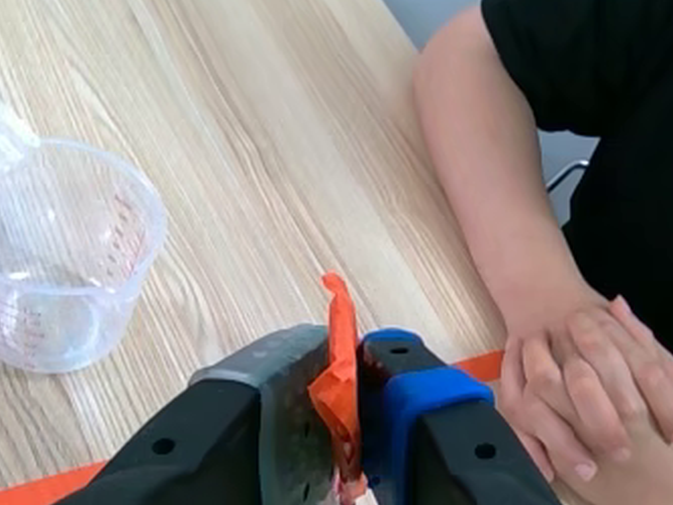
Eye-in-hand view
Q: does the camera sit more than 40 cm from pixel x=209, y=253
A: yes
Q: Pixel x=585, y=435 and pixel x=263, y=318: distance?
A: 20.4 cm
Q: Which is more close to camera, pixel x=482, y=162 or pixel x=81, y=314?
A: pixel x=81, y=314
